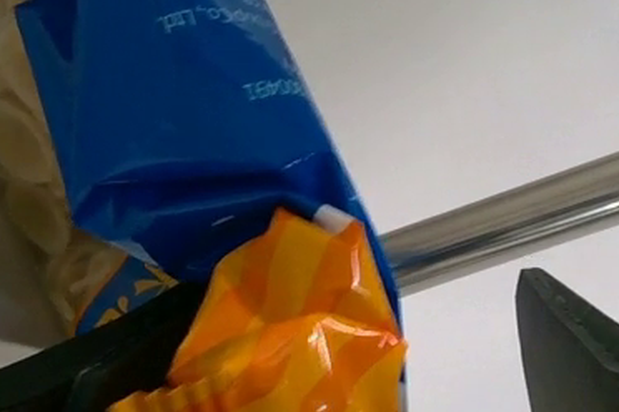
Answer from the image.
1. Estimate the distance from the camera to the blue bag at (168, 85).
4.3 inches.
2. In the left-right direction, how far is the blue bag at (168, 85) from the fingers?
1.3 inches to the left.
